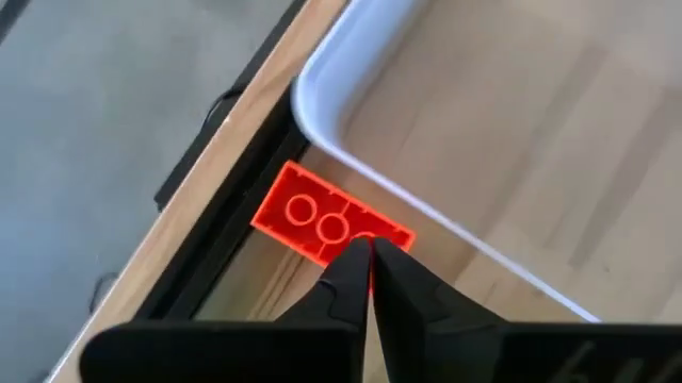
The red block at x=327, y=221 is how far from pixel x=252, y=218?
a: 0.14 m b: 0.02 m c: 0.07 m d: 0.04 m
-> d
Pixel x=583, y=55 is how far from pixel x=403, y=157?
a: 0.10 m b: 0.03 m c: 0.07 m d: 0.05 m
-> a
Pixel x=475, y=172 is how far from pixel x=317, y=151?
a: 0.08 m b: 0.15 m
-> a
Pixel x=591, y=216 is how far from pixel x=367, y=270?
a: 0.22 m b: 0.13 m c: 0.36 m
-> b
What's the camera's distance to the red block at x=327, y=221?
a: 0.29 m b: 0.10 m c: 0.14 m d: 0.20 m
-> c
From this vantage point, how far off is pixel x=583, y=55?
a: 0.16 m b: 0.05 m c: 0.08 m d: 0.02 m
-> a
